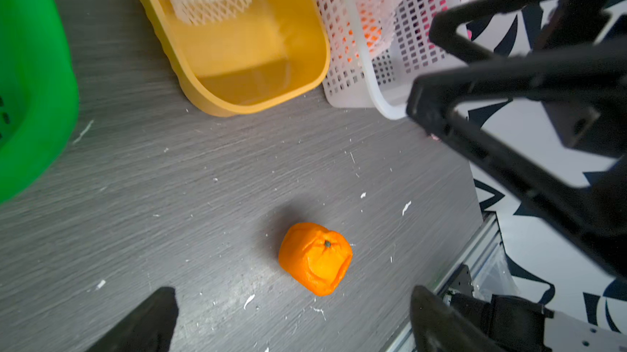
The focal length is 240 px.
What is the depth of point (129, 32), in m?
0.219
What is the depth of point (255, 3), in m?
0.288
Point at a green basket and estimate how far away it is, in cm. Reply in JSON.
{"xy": [4, 80], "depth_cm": 17.2}
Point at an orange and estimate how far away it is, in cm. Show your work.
Pixel: (315, 256)
Endpoints: (286, 235), (344, 275)
Size in pixels = sqrt((344 - 286)^2 + (275 - 235)^2) = 70 px
Actual size: about 7.2 cm
Distance from the camera = focal length * actual size / size in pixels = 240 * 7.2 / 70 = 24.7 cm
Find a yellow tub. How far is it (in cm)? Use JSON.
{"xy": [245, 62], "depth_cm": 27.6}
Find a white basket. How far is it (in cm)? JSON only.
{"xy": [358, 85], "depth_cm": 26.8}
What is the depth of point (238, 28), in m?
0.275
